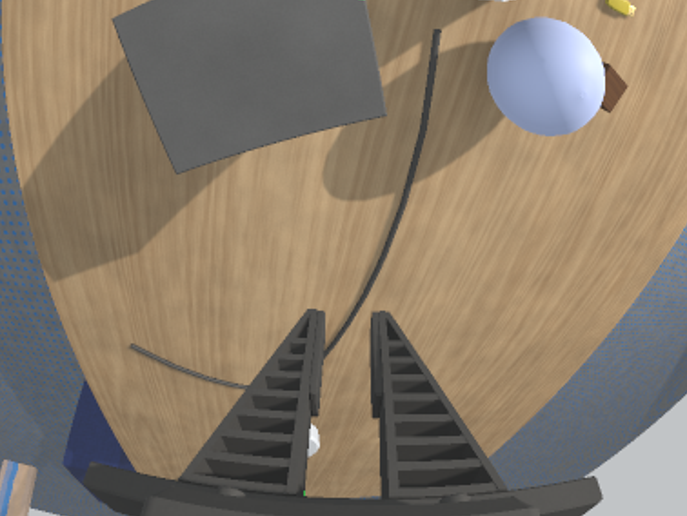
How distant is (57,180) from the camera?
20.4 cm

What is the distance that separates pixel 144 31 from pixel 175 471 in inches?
22.96

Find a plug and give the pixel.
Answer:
(620, 4)

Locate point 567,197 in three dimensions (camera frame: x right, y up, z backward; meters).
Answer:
(0.177, 0.050, -0.271)

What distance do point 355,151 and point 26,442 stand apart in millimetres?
2790

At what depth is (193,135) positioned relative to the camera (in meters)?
0.125

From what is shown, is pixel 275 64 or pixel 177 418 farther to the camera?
pixel 177 418

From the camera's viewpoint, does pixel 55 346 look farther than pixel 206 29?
Yes

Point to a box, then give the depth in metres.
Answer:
(255, 55), 0.112 metres

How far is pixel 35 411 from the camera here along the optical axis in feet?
4.865

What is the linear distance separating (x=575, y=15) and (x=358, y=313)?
0.904ft

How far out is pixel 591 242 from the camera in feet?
1.002

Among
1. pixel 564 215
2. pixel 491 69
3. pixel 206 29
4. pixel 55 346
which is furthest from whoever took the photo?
pixel 55 346

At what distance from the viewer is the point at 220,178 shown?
22.7 cm

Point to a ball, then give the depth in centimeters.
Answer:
(546, 77), 15.1 centimeters

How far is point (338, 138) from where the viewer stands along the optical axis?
223mm

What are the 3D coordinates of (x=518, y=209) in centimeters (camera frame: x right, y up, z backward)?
(13.2, 3.7, -27.3)

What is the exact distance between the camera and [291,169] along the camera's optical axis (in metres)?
0.231

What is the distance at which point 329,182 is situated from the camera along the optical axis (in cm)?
24.0

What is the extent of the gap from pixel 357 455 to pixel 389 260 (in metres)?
0.352
